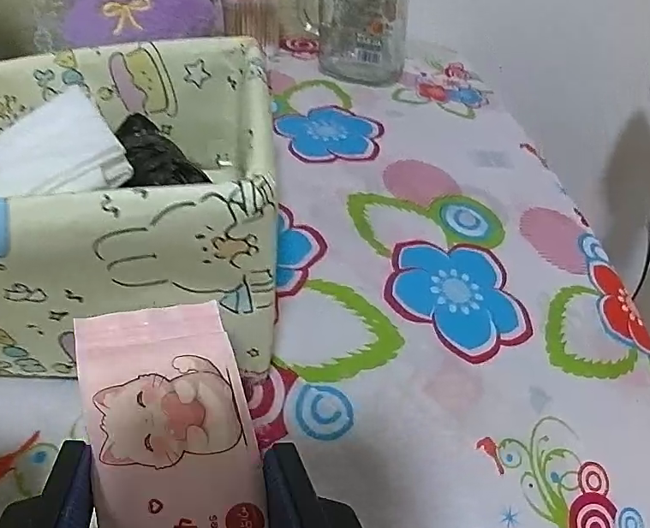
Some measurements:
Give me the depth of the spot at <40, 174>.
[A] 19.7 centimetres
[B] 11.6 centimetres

[A]

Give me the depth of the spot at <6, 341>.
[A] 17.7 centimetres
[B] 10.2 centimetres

[A]

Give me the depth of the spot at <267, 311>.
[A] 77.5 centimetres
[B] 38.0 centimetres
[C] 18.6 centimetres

[C]

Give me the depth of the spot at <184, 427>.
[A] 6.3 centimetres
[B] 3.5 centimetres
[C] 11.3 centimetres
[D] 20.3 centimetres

[C]

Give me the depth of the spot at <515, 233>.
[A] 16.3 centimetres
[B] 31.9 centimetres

[B]

